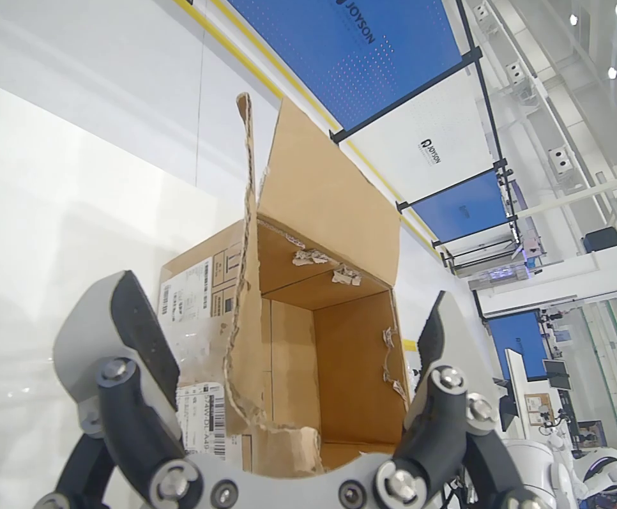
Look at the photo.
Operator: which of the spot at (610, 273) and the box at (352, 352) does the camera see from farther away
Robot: The spot at (610, 273)
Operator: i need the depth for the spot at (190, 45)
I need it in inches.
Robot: 61.5 in
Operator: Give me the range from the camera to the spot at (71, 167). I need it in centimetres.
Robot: 30.1 cm
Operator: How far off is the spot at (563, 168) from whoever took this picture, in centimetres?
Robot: 518.4 cm
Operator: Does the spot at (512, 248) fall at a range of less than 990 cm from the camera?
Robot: Yes
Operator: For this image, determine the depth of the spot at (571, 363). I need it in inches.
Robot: 223.8 in
